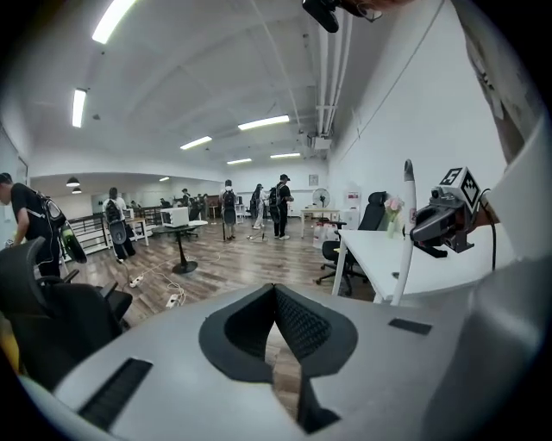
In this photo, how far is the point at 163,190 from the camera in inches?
186.01

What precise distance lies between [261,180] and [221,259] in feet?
15.735

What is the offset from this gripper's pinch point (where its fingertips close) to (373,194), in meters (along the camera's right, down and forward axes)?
(1.204, -0.357, 1.228)

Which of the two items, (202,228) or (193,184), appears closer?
(202,228)

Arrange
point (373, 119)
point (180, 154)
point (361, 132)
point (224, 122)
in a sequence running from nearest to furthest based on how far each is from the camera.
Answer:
1. point (373, 119)
2. point (361, 132)
3. point (224, 122)
4. point (180, 154)

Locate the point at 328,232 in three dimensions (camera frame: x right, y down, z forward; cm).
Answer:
(114.7, 26.9, 261.1)

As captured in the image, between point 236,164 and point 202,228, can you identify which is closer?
point 202,228

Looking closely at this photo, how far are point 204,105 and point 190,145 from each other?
1272 mm

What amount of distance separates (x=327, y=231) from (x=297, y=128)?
350.7 centimetres

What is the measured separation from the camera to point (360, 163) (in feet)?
6.178

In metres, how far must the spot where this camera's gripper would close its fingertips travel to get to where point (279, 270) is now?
1.894

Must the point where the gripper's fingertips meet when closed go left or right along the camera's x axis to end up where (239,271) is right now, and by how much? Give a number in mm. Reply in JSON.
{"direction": "left", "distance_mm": 510}

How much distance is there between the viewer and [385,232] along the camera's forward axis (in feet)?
3.266

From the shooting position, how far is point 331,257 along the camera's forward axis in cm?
132.3

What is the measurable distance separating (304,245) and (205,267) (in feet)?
6.844

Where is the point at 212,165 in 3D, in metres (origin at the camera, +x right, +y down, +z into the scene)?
(-3.108, -2.754, 6.089)

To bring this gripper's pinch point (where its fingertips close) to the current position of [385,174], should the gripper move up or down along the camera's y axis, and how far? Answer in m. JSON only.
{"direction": "up", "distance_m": 0.567}

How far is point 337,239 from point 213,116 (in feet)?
15.309

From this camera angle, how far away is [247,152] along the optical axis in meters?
5.719

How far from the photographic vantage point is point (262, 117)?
3.316 metres

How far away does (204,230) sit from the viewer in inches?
176.62

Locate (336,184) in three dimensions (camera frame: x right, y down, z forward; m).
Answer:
(2.088, -1.143, 3.986)

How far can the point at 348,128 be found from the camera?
7.282 ft

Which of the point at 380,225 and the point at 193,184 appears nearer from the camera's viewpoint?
the point at 380,225

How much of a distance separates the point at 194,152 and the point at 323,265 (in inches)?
256.99

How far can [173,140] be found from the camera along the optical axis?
152.39 inches

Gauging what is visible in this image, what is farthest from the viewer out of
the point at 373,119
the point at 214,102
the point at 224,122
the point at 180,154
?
the point at 180,154
